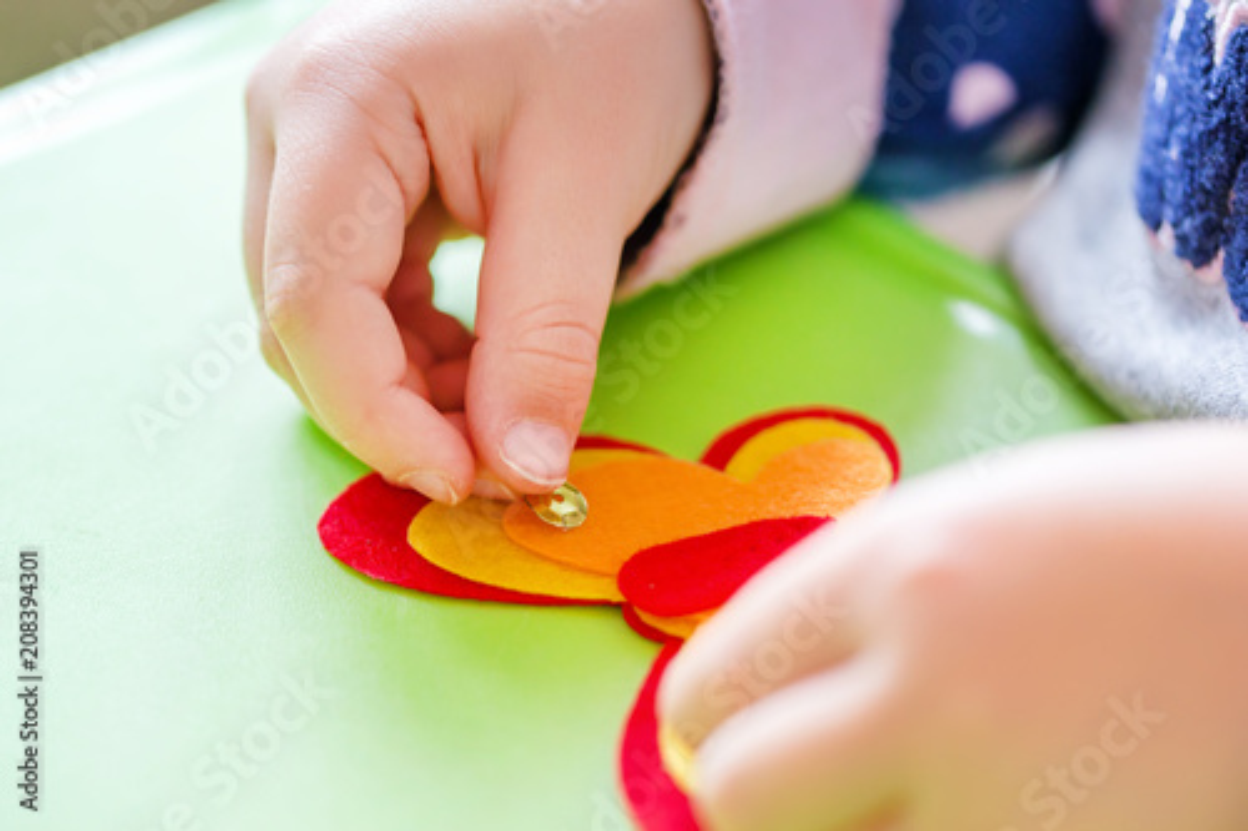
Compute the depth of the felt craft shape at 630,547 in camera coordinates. ~26.5 cm
